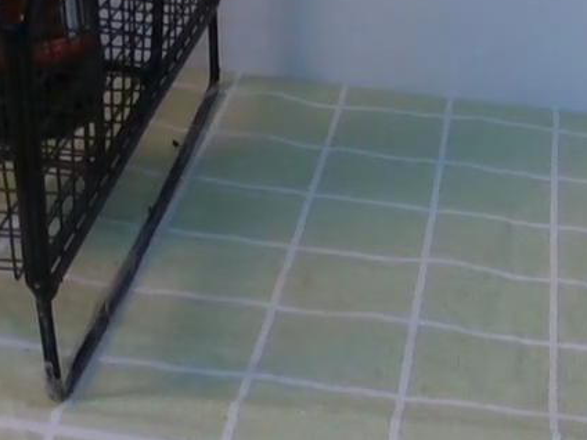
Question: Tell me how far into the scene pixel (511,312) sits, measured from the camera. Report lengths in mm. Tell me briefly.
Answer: It's about 458 millimeters away.

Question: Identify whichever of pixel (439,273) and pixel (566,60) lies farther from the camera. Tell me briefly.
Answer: I'd go with pixel (566,60).

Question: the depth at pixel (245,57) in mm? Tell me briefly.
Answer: Looks like 619 millimeters.

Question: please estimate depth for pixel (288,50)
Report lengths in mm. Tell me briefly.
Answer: Close to 613 millimeters.

